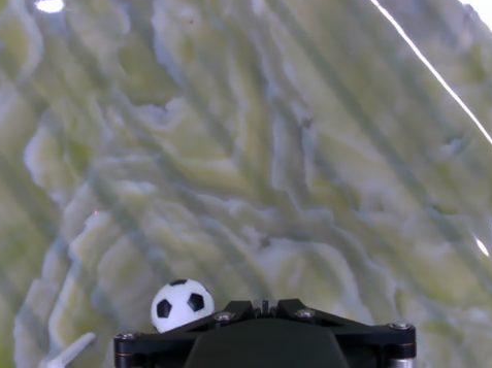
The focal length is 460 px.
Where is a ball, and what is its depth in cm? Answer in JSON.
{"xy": [183, 304], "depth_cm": 25.6}
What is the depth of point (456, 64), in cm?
30.7
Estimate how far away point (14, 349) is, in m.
0.280
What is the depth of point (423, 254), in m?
0.298
